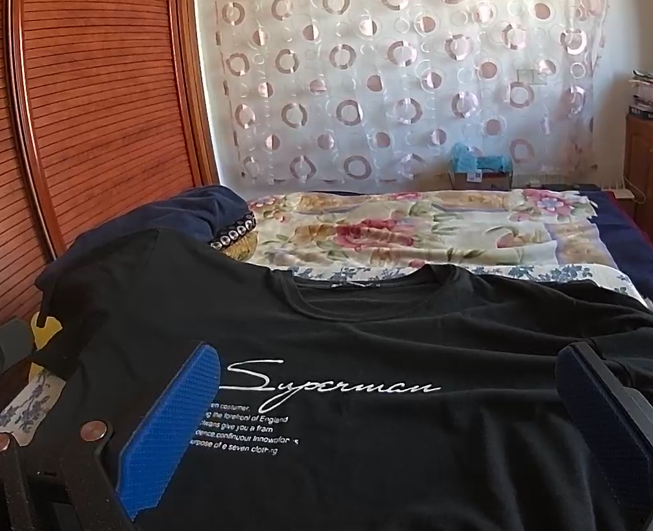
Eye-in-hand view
| distance camera to the spot at pixel (x=480, y=26) | 1.728 meters |
| Euclidean the spot at pixel (x=583, y=8)–the spot at pixel (x=476, y=526) | 2.333 meters |
| distance camera to the spot at pixel (x=583, y=8) | 1.513 meters |
| closer: the spot at pixel (x=476, y=526) or the spot at pixel (x=292, y=155) | The spot at pixel (x=476, y=526) |
| measured depth of the spot at pixel (x=493, y=495) | 0.179 meters |
| real distance the spot at pixel (x=493, y=495) to the spot at pixel (x=129, y=242) | 0.419 meters |
| more distant of the spot at pixel (x=129, y=242) / the spot at pixel (x=222, y=491) | The spot at pixel (x=129, y=242) |
